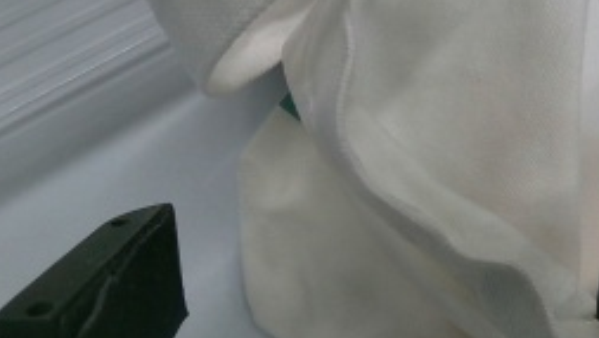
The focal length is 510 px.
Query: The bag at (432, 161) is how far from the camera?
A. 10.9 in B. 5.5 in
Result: B
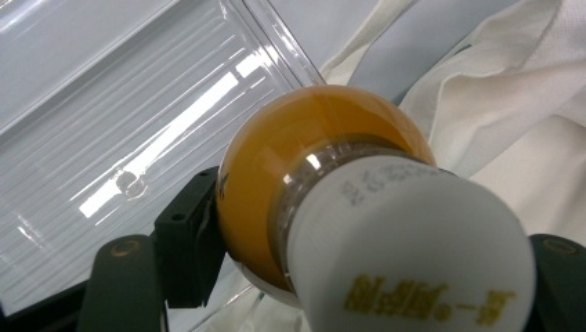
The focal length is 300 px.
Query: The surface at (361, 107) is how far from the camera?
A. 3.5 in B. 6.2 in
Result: A
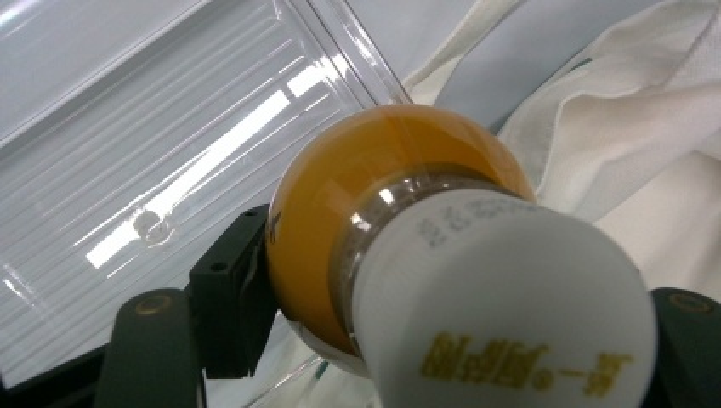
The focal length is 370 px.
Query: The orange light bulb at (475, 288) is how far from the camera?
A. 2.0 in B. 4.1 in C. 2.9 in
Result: A
